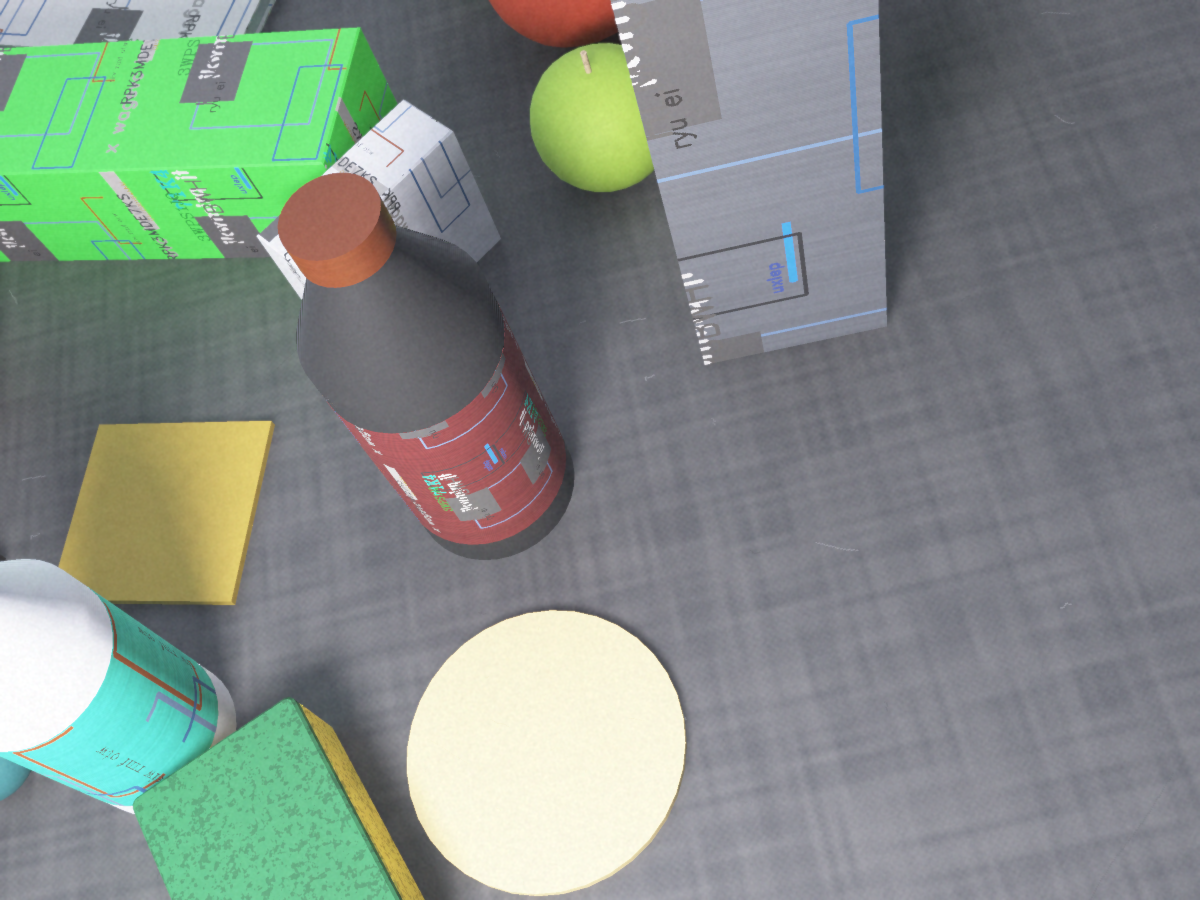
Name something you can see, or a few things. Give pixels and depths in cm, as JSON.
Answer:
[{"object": "tile", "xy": [168, 511], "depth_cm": 53.7}]

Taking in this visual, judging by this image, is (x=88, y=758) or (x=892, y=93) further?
(x=892, y=93)

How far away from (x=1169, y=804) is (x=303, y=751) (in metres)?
0.276

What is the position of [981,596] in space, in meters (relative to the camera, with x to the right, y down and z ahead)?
(0.131, 0.050, 0.458)

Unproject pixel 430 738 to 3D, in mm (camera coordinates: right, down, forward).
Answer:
(-60, 101, 470)

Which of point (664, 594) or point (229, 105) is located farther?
point (229, 105)

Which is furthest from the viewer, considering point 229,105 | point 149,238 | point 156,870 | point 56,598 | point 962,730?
point 149,238

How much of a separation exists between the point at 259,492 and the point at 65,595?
0.138 m

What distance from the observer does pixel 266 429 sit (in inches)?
21.51

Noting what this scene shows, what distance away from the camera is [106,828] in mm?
484

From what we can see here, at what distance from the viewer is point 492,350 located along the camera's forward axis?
0.412 m

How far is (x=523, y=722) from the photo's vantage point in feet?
1.529

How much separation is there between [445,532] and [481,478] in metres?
0.045

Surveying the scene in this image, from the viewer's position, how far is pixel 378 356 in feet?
1.279

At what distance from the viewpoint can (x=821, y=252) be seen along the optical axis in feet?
1.531

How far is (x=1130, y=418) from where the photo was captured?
1.565ft

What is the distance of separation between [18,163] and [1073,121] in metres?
0.436

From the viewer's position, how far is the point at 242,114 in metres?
0.548
